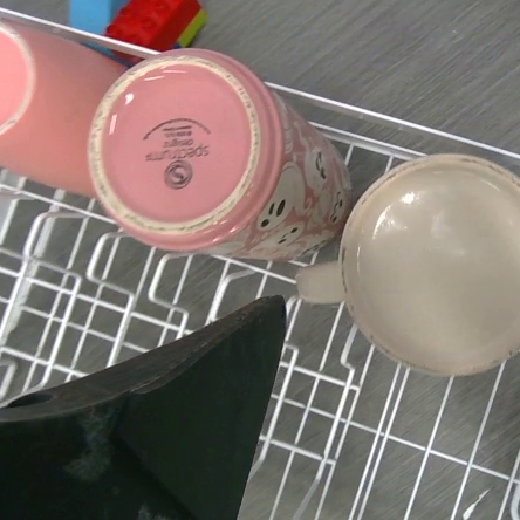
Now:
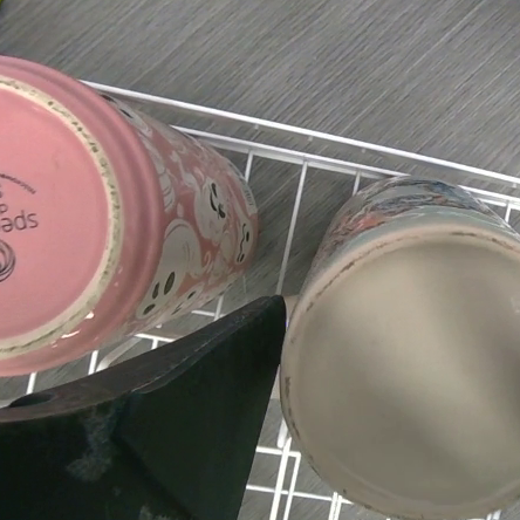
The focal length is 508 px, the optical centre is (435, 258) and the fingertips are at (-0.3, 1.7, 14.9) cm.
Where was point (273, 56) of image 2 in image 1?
[380, 76]
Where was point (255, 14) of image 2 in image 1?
[371, 44]
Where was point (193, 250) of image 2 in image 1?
[299, 190]
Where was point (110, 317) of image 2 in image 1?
[242, 217]
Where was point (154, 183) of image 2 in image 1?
[281, 134]
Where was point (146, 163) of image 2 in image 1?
[278, 120]
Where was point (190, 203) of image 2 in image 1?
[302, 156]
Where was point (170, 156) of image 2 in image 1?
[294, 122]
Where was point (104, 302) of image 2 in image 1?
[240, 205]
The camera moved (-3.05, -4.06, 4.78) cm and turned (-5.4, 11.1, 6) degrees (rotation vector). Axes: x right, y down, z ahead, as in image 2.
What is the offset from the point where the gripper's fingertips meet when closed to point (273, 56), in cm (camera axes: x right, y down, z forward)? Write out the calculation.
Same point in image 1: (380, 76)
Lens distortion: small
With the camera's turn undone = (380, 76) rotated by (5.4, -11.1, -6) degrees = (249, 23)
Disparity in y = 23 - 56 = -33 px
Pixels from centre = 23 - 258 = -235 px
Depth = (focal length × move down - pixels from centre × move ahead) / disparity = (508 × (-4.06) - (-235) × 4.78) / (-33) = (-2062.48 - (-1123.3)) / (-33) = -939.18 / (-33) = 28.5 cm
Right of the camera = (x - centre x) × depth / focal length = (273 - 435) × 28.5 / 508 = -9.1 cm
Down from the camera = (y - centre y) × depth / focal length = (56 - 258) × 28.5 / 508 = -11.3 cm
Offset = (right, down, depth) - fingertips = (-9.1, -11.3, 28.5) - (-0.3, 1.7, 14.9) = (-8.8, -13.0, 13.6) cm
If I closed now, would that point be between the fingertips? no
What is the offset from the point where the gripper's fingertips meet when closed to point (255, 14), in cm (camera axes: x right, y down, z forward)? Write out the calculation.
Same point in image 1: (371, 44)
Lens distortion: small
With the camera's turn undone = (371, 44) rotated by (5.4, -11.1, -6) degrees = (234, -13)
Disparity in y = -13 - 14 = -27 px
Pixels from centre = -13 - 258 = -271 px
Depth = (focal length × move down - pixels from centre × move ahead) / disparity = (508 × (-4.06) - (-271) × 4.78) / (-27) = (-2062.48 - (-1295.38)) / (-27) = -767.1 / (-27) = 28.4 cm
Right of the camera = (x - centre x) × depth / focal length = (255 - 435) × 28.4 / 508 = -10.1 cm
Down from the camera = (y - centre y) × depth / focal length = (14 - 258) × 28.4 / 508 = -13.6 cm
Offset = (right, down, depth) - fingertips = (-10.1, -13.6, 28.4) - (-0.3, 1.7, 14.9) = (-9.8, -15.3, 13.5) cm
If I closed now, would that point be between the fingertips? no
